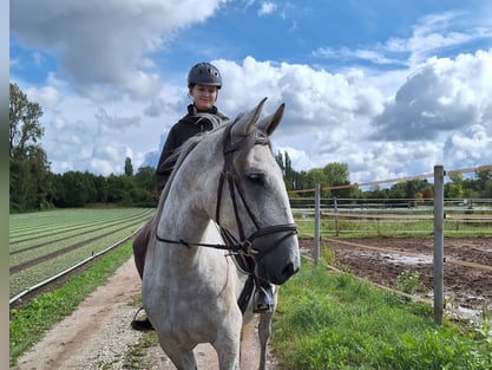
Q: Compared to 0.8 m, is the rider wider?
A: nope
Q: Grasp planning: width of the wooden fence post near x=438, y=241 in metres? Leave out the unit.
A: 0.08
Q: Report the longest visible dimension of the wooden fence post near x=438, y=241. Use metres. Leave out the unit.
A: 1.27
